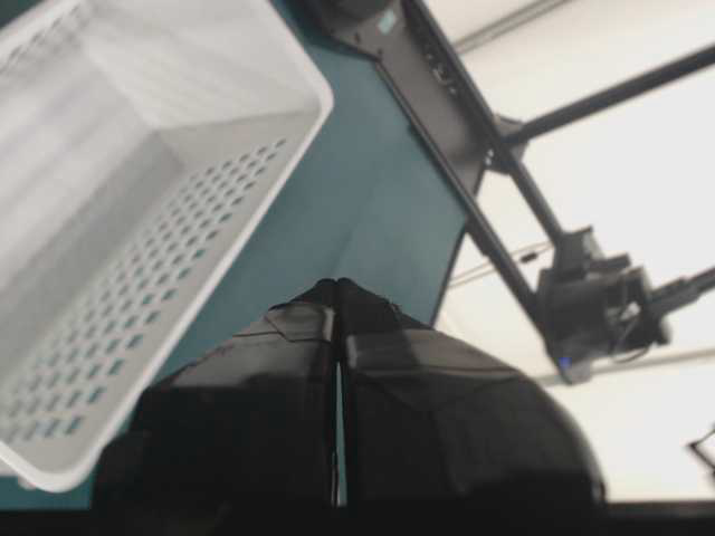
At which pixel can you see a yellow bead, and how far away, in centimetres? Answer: This image doesn't seem to have a yellow bead in it.
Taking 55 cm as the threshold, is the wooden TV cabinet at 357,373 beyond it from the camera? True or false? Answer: No wooden TV cabinet in view, so I can't say.
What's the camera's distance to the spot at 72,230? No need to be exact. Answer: In this image, the depth of the spot at 72,230 is roughly 43 cm.
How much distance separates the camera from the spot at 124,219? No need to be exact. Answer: The photo places the spot at 124,219 at a depth of 46 cm.
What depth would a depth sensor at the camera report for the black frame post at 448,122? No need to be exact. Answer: In this image, the depth of the black frame post at 448,122 is roughly 82 cm.
